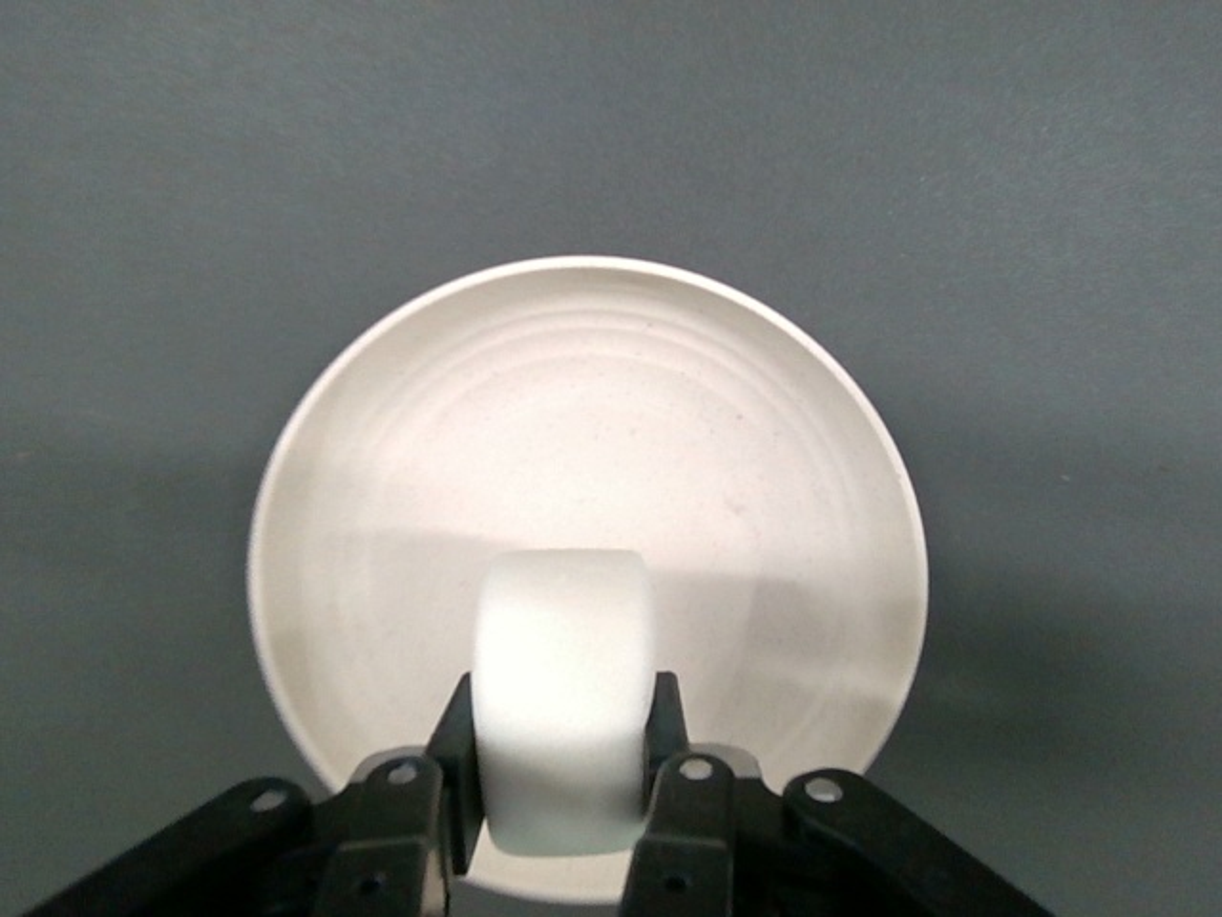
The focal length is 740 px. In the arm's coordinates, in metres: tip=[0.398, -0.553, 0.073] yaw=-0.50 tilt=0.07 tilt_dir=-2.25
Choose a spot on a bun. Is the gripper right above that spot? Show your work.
Bun: at (564, 698)
Where the gripper would land: (570, 746)
Gap right in the picture ≈ 0.000 m
Gap up in the picture ≈ 0.021 m
Picture right, in the arm's axes = (cos(yaw), sin(yaw)) = (cos(-0.50), sin(-0.50)) = (0.878, -0.479)
Picture up, in the arm's axes = (-sin(yaw), cos(yaw)) = (0.479, 0.878)
Move = gap right * picture right + gap up * picture up = 0.000 * (0.878, -0.479) + 0.021 * (0.479, 0.878) = (0.010, 0.018) m
New position = tip + move = (0.398, -0.553) + (0.010, 0.018) = (0.408, -0.535) m
Distance to move = sqrt(0.010^2 + 0.018^2) = 0.021 m
Lined up (within 0.02 m)? 0.021 >= 0.02, so no
